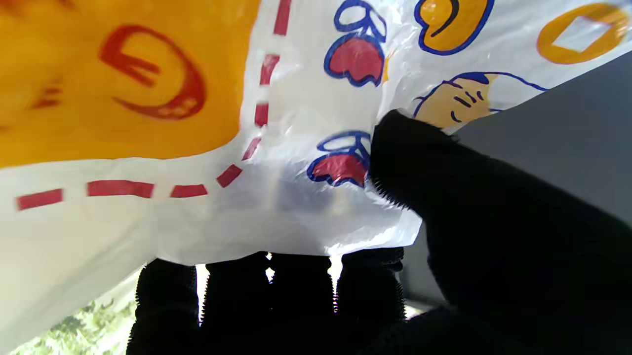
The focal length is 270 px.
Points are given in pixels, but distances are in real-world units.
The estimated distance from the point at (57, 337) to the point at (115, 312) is 5.5 cm.
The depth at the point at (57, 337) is 28.8 cm.
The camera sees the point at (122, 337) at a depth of 31.9 cm.
